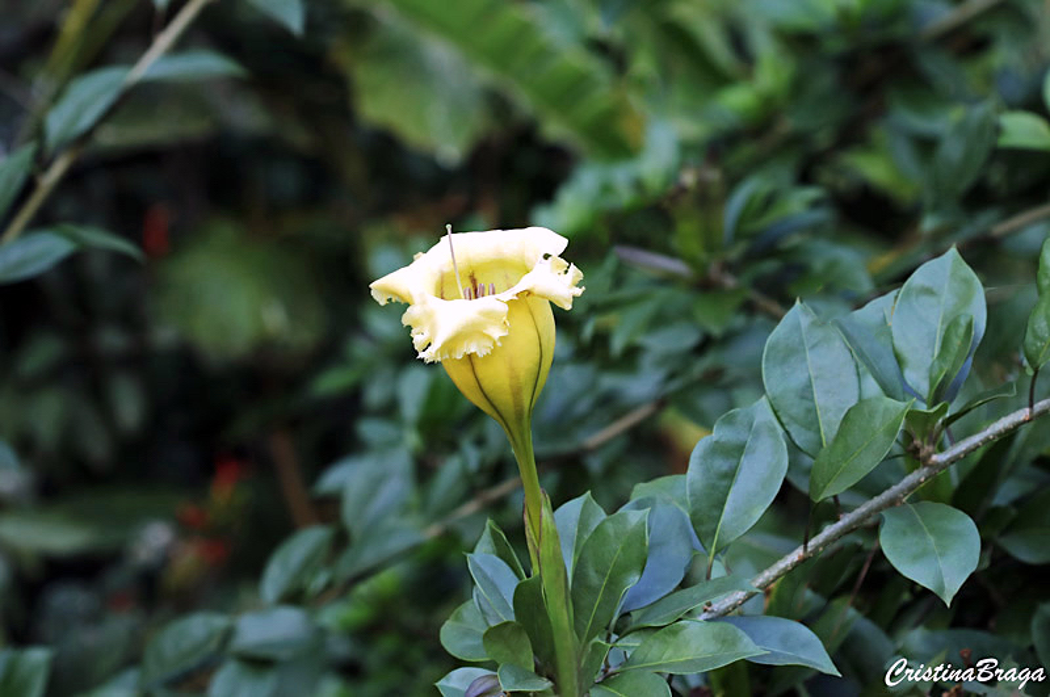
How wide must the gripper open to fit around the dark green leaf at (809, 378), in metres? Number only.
0.056

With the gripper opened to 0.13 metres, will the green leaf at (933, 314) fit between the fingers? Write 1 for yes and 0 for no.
1

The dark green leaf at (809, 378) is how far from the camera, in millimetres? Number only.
798

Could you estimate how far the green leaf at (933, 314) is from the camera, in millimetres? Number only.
812

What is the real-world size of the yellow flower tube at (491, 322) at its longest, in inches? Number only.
6.9

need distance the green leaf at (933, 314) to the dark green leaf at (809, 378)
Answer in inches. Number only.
3.5

